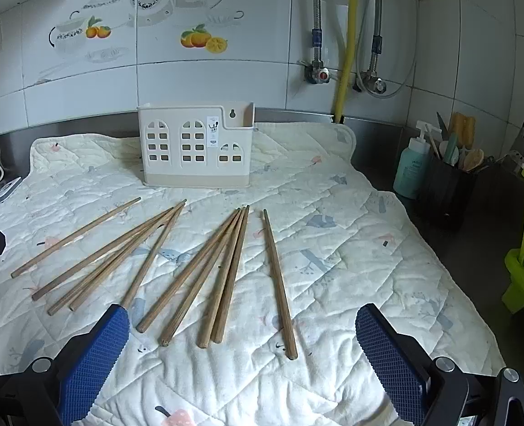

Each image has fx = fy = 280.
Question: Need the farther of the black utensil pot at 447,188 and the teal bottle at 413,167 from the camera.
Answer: teal bottle

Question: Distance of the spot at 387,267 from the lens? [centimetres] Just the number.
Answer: 31.7

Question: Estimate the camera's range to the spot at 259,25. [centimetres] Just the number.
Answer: 50.2

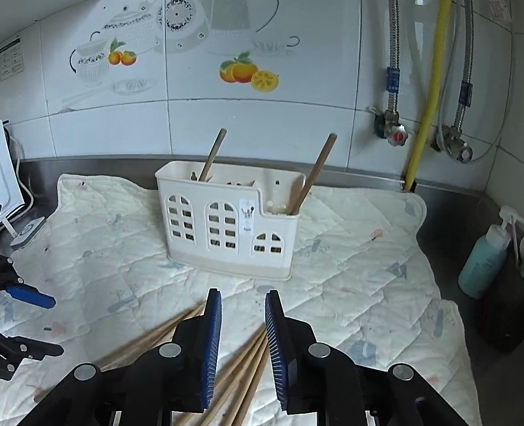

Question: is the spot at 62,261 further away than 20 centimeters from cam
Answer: yes

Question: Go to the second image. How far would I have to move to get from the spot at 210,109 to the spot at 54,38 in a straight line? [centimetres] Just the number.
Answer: 41.4

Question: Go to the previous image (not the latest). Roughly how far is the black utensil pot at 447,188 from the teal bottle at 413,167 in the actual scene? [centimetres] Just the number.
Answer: 9.7

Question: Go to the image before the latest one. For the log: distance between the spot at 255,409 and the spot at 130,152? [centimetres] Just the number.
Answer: 55.9

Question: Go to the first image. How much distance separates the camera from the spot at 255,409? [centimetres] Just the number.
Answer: 17.6

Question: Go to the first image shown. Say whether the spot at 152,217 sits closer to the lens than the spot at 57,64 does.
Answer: yes

